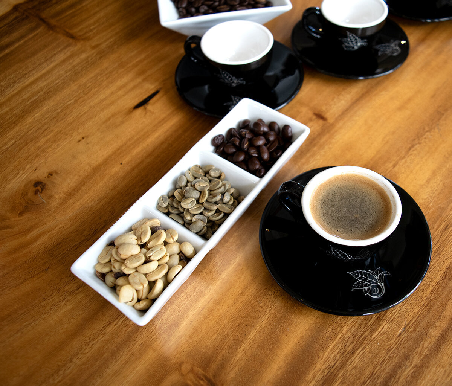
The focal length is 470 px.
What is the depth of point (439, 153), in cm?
41.3
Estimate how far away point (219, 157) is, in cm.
38.2
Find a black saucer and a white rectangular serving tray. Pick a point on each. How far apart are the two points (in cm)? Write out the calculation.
Black saucer: pixel (343, 265), depth ≈ 33.9 cm
White rectangular serving tray: pixel (168, 223), depth ≈ 35.3 cm
Offset in the image plane ≈ 13.1 cm
Depth offset = 35.3 - 33.9 = 1.4 cm
Total distance = sqrt(offset in the image plane^2 + depth offset^2) = sqrt(13.1^2 + 1.4^2) = 13.2 cm
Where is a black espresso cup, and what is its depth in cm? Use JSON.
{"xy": [232, 50], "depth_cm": 47.2}
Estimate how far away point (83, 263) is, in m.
0.327
